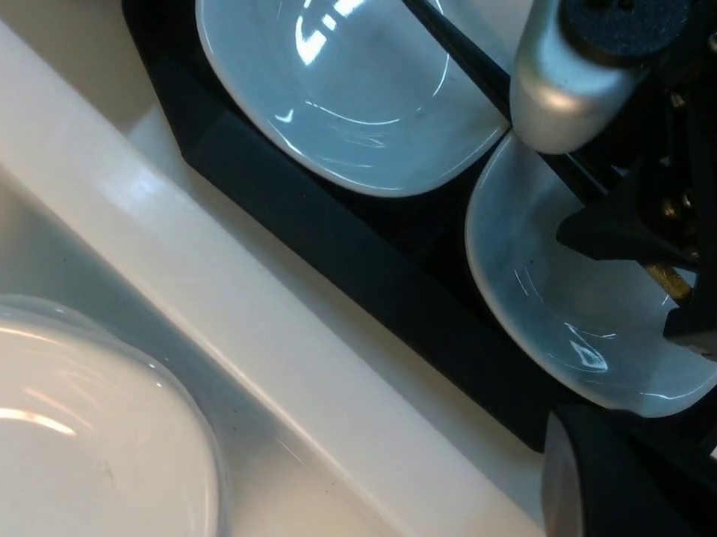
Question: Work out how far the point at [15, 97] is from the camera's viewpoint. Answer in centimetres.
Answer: 12.4

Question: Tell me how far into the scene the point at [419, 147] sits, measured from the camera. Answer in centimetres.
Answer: 26.4

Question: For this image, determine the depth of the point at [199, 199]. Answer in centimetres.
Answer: 25.7

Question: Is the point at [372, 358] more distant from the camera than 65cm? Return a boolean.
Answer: False

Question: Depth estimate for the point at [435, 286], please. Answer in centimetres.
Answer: 25.3

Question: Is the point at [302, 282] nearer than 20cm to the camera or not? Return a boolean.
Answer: False

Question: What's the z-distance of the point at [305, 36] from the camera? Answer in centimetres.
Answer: 27.2

